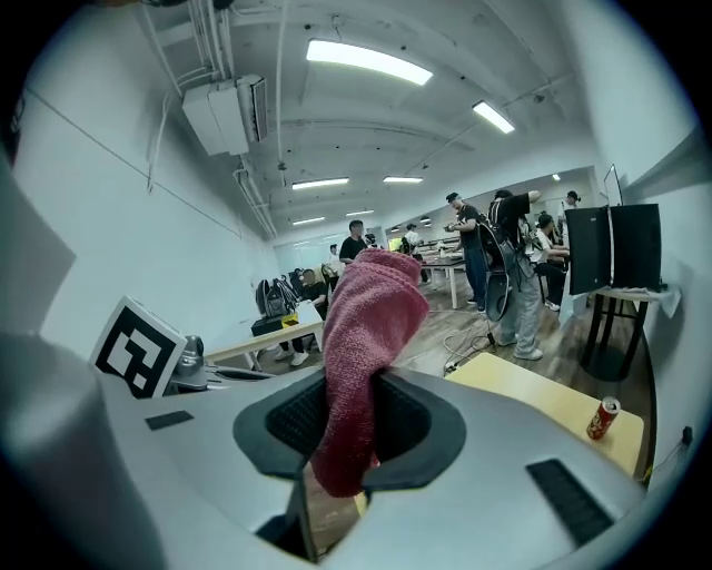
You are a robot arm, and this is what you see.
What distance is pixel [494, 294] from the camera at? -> Pixel [494, 294] has a depth from the camera of 1.357 metres.
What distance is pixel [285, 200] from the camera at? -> Pixel [285, 200] has a depth from the camera of 5.143 metres.
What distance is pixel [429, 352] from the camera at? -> Pixel [429, 352] has a depth from the camera of 1.674 metres.
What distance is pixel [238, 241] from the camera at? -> Pixel [238, 241] has a depth from the camera of 2.910 metres.
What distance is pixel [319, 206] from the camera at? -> Pixel [319, 206] has a depth from the camera of 5.339 metres.
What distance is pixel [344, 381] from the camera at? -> Pixel [344, 381] has a depth from the camera of 0.080 metres.
